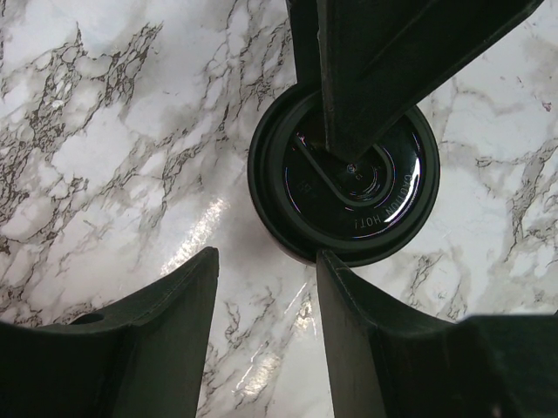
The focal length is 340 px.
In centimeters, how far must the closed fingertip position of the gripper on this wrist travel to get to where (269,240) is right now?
10.4

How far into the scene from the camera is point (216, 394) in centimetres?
25.3

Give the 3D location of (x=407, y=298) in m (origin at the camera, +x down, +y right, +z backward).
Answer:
(0.066, 0.097, -0.263)

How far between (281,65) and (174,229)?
0.469ft

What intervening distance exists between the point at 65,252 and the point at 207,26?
193 millimetres

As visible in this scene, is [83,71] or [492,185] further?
[492,185]

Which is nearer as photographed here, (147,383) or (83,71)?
(147,383)

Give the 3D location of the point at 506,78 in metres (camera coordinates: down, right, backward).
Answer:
(-0.105, 0.176, -0.264)

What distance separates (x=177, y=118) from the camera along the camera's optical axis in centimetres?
24.6

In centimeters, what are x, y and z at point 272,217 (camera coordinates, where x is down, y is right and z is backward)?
(0.2, -0.4, -15.2)

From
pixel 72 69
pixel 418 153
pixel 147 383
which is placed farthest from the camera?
pixel 72 69

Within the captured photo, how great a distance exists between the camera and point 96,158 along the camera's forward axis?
242mm

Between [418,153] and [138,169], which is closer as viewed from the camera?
[418,153]

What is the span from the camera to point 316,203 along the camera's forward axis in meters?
0.146

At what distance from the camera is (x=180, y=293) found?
9.3cm

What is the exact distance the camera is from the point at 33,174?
0.239 metres

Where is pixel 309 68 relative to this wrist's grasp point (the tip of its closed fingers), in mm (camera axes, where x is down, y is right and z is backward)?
(-90, 20, -18)

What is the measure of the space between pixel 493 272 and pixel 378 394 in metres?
0.254

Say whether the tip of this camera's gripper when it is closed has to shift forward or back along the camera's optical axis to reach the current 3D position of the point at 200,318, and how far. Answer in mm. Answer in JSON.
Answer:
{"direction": "back", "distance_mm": 36}

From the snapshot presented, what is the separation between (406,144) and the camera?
0.147 meters

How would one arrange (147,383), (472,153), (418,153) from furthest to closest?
(472,153), (418,153), (147,383)

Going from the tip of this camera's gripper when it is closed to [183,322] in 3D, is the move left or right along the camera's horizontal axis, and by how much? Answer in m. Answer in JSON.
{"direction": "left", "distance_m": 0.021}

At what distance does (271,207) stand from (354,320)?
0.084 metres

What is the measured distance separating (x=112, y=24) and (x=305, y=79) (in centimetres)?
17.3

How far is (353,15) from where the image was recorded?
10.0 cm

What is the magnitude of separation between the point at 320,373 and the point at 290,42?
249 mm

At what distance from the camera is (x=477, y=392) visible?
3.4cm
